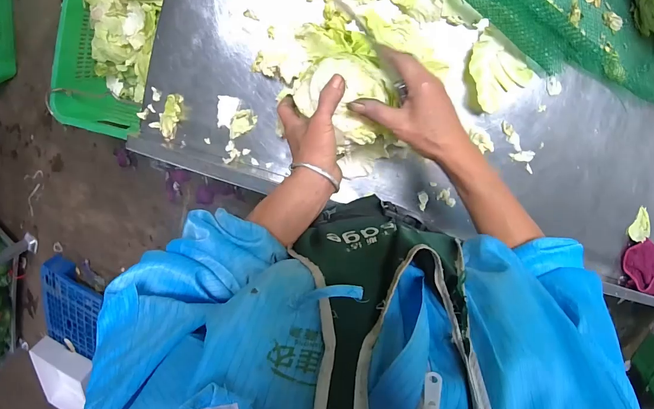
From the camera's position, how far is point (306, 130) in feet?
1.262

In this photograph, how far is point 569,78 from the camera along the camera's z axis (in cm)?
44.6

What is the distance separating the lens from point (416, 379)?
0.608ft

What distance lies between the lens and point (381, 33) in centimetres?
43.7

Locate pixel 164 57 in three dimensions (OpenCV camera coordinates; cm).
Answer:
(-24.4, -22.2, 48.2)

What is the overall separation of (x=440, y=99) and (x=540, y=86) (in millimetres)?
244

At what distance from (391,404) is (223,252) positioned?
0.202 m

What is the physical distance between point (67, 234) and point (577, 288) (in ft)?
5.914

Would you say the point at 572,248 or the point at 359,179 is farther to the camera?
the point at 359,179

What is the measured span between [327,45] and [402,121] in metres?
0.161

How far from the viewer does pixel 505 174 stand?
50.5 centimetres

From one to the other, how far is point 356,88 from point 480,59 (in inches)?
7.94

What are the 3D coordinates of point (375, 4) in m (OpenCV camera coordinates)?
(0.071, -0.268, 0.439)

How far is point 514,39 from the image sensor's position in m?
0.404

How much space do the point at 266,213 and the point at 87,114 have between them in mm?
699

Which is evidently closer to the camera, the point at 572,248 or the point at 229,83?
the point at 572,248

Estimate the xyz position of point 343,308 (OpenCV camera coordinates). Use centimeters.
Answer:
(1.2, 7.1, 24.4)

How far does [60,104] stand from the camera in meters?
0.705

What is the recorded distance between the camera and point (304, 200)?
0.377 metres

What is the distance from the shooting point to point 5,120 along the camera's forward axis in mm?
1233
